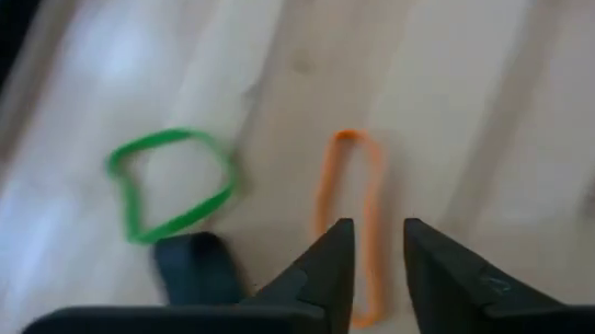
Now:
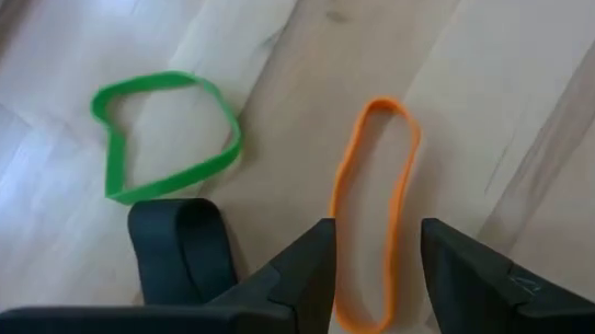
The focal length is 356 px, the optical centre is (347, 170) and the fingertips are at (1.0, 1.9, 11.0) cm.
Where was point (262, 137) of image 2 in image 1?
[252, 173]
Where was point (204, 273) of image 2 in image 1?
[216, 293]
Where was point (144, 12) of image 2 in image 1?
[143, 78]
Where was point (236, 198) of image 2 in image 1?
[235, 228]
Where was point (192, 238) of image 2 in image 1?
[203, 265]
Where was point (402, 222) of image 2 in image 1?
[377, 228]
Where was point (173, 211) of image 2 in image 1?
[187, 244]
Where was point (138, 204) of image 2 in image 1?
[160, 240]
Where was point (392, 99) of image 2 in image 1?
[354, 129]
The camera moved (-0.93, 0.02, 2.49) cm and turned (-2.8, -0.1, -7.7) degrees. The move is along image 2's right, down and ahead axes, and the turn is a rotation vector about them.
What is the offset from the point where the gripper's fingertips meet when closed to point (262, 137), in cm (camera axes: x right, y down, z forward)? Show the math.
In image 1: (252, 173)
Lens distortion: small
With the camera's turn undone = (252, 173) rotated by (2.8, 0.1, 7.7) degrees = (254, 143)
Disparity in x = 254 - 262 = -8 px, too small to triangulate
Estimated depth ≈ 12.9 cm
Right of the camera = (x - centre x) × depth / focal length = (262 - 347) × 12.9 / 356 = -3.1 cm
Down from the camera = (y - centre y) × depth / focal length = (137 - 170) × 12.9 / 356 = -1.2 cm
From the fingertips = (right, down, depth) - fingertips = (-3.1, -1.2, 12.9) - (1.0, 1.9, 11.0) = (-4.1, -3.1, 1.9) cm
Between the fingers? no
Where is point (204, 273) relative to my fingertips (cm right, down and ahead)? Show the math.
In image 1: (216, 293)
Lens distortion: small
With the camera's turn undone = (216, 293) rotated by (2.8, 0.1, 7.7) degrees = (205, 256)
Disparity in y = 256 - 273 = -17 px
Pixels from centre = 256 - 170 = 86 px
Depth = (focal length × move down - pixels from centre × move ahead) / disparity = (356 × 0.02 - 86 × 2.49) / (-17) = (7.12 - 214.14) / (-17) = -207.02 / (-17) = 12.2 cm
Right of the camera = (x - centre x) × depth / focal length = (204 - 347) × 12.2 / 356 = -4.9 cm
Down from the camera = (y - centre y) × depth / focal length = (273 - 170) × 12.2 / 356 = 3.5 cm
From the fingertips = (right, down, depth) - fingertips = (-4.9, 3.5, 12.2) - (1.0, 1.9, 11.0) = (-5.9, 1.6, 1.2) cm
Between the fingers? no
